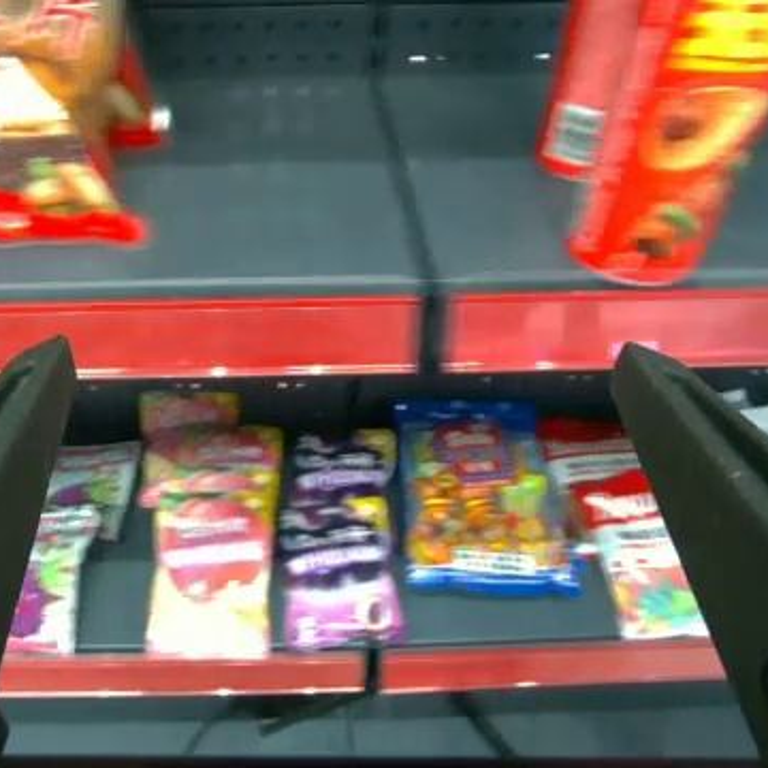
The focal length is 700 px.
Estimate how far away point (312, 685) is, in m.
0.668
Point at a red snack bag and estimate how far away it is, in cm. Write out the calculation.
Position in the image: (715, 45)
Opposite edges: (620, 92), (746, 154)
Apparent span = √((746 - 620)² + (154 - 92)²) = 140 px
Real span ≈ 6.1 cm
Depth = focal length × real span / apparent span = 700 × 6.1 / 140 = 30.5 cm
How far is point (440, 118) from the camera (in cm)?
50.6
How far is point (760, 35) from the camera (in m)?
0.274
